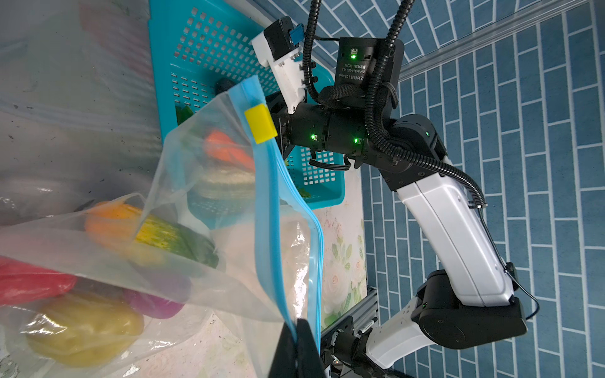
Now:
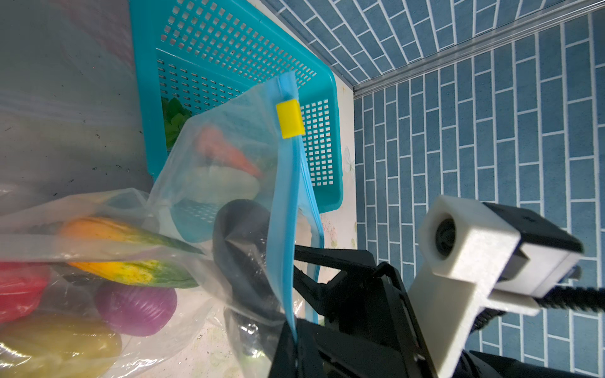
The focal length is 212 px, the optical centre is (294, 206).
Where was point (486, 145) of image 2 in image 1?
[490, 137]
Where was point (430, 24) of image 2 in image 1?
[428, 22]
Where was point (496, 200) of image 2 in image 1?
[503, 193]
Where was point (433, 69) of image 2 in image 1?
[434, 65]
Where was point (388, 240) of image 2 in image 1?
[395, 236]
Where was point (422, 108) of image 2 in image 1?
[425, 104]
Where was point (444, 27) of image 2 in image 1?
[443, 24]
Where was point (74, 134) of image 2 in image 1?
[104, 141]
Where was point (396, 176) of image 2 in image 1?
hidden
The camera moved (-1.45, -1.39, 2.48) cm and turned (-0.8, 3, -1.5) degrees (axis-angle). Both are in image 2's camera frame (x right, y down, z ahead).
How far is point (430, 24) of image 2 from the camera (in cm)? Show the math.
Match in image 1: (428, 22)
Lens distortion: small, but non-square pixels can throw off triangulation
Depth ≈ 52.9 cm
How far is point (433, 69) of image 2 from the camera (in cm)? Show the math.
Match in image 1: (434, 65)
Lens distortion: small, but non-square pixels can throw off triangulation
Depth ≈ 66.2 cm
